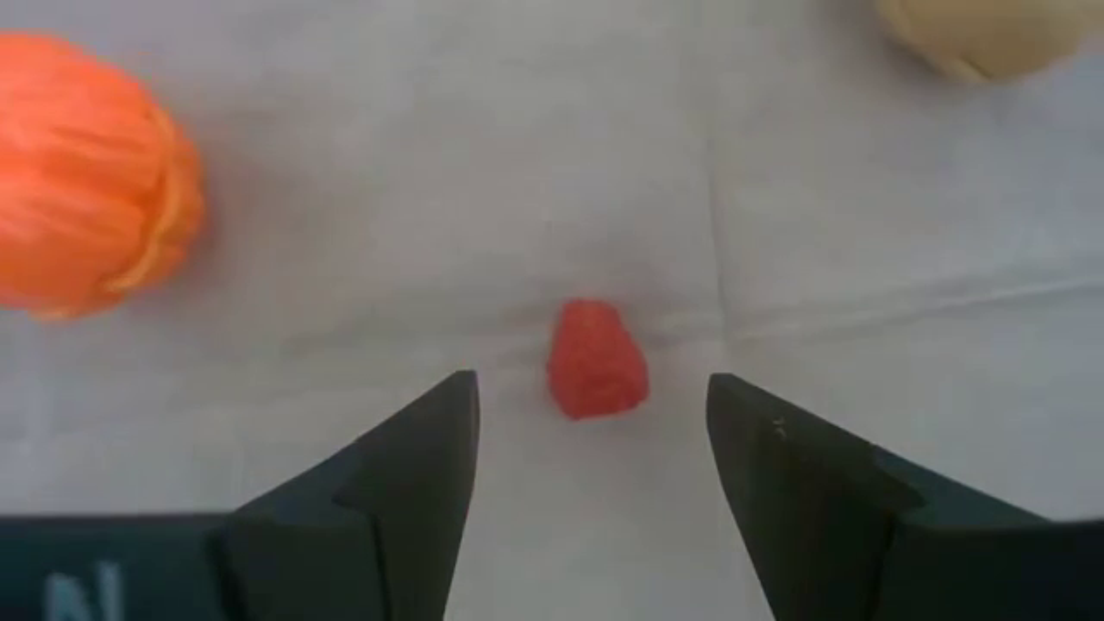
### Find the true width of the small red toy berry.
That'd be about 0.022 metres.

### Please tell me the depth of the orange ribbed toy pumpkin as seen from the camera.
Approximately 0.094 metres.

